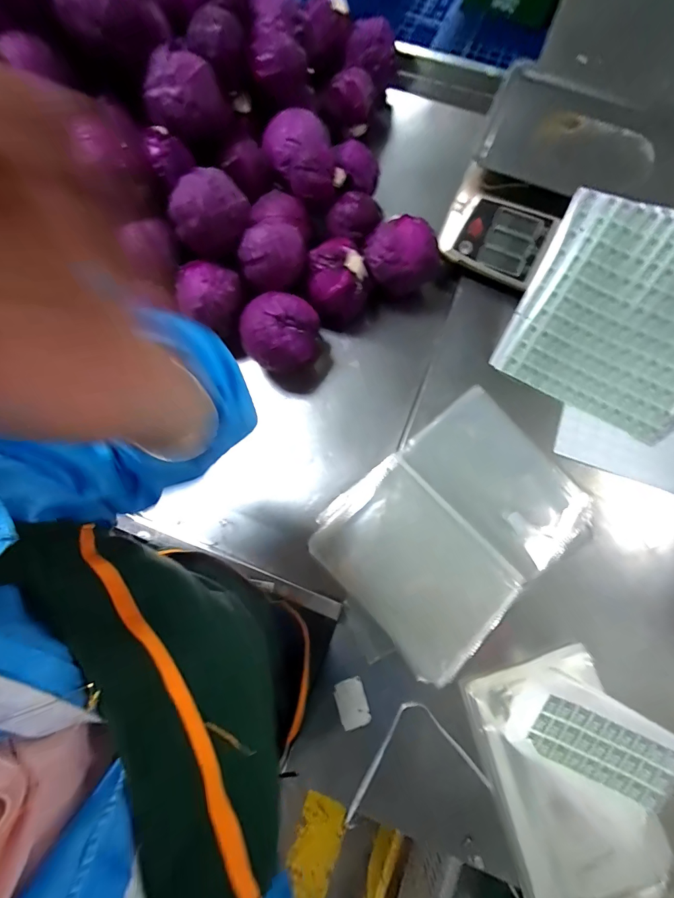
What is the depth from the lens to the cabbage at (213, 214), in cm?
54.5
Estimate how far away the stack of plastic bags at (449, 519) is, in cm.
54.1
